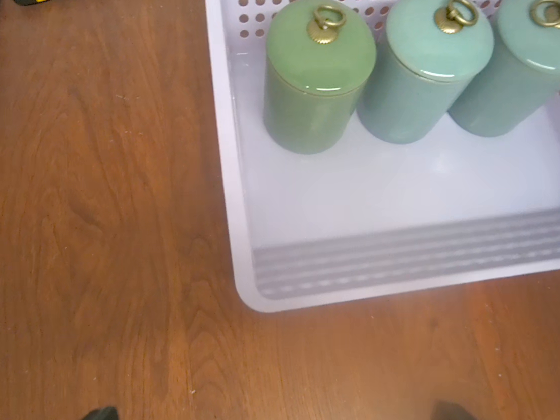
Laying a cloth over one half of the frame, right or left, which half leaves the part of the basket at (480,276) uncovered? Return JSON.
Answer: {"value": "left"}
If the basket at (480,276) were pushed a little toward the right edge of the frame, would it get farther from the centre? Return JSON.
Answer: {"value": "yes"}
